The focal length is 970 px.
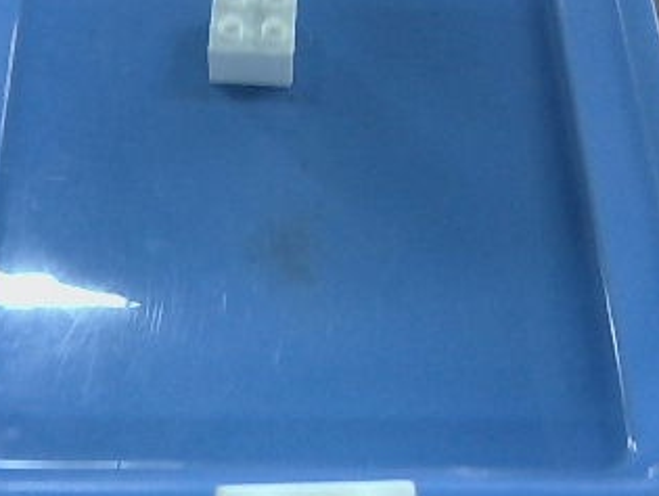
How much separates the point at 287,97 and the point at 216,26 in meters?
0.038

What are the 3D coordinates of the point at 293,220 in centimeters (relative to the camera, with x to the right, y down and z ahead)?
(-1.3, -1.0, 34.5)

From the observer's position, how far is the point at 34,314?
321 millimetres

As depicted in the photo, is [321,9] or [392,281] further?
[321,9]

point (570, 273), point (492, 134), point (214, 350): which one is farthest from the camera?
point (492, 134)

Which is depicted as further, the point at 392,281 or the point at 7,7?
the point at 7,7

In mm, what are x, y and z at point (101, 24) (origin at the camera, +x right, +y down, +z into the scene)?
(-91, -89, 381)

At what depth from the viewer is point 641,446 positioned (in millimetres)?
313

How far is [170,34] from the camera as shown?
38.1 centimetres

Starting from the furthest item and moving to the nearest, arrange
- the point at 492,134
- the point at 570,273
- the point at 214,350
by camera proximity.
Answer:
1. the point at 492,134
2. the point at 570,273
3. the point at 214,350

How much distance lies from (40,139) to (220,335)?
0.104 meters

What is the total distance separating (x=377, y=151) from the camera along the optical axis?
1.186ft

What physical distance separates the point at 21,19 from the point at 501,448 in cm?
24.5

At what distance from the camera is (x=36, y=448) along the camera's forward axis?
0.982 feet

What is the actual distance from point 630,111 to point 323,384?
14.3 cm

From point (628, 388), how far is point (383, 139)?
123 millimetres

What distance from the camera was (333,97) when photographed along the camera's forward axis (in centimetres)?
37.2

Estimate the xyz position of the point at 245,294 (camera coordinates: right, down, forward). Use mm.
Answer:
(-29, 16, 330)

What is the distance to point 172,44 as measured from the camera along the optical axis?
1.242 feet

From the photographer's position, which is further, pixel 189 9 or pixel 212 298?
pixel 189 9

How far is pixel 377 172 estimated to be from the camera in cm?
35.7

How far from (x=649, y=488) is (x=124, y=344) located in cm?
16.7

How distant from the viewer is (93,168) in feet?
1.147
